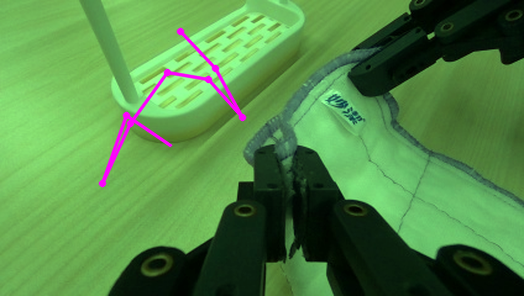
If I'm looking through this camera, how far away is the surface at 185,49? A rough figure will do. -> ~20 cm.
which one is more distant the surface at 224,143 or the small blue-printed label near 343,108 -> The surface at 224,143.
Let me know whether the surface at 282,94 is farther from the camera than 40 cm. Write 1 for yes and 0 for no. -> 0
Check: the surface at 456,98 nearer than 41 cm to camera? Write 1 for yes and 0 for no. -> 1
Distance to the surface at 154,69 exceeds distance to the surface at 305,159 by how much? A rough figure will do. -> ~9 cm.
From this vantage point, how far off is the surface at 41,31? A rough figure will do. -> ~22 cm.
